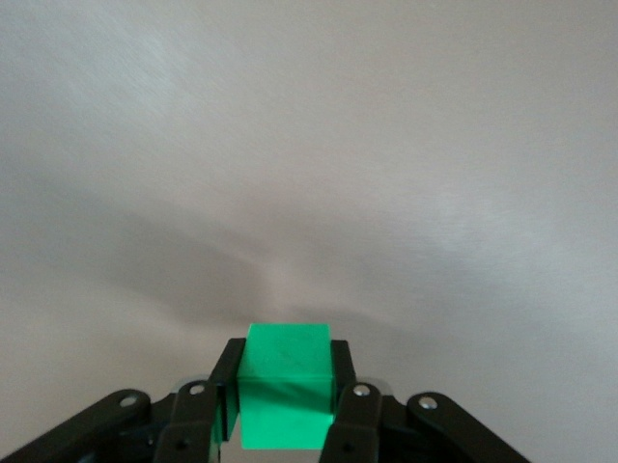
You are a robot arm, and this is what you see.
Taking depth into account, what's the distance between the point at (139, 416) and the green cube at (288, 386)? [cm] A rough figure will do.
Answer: Roughly 5 centimetres.
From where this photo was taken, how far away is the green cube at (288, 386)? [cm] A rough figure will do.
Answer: I'd say 13 centimetres.
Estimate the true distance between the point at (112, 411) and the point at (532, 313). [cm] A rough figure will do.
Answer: Looks like 22 centimetres.
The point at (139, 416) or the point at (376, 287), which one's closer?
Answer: The point at (139, 416), I think.
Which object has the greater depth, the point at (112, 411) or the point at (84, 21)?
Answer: I think the point at (84, 21).
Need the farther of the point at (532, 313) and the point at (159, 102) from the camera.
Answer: That would be the point at (532, 313).
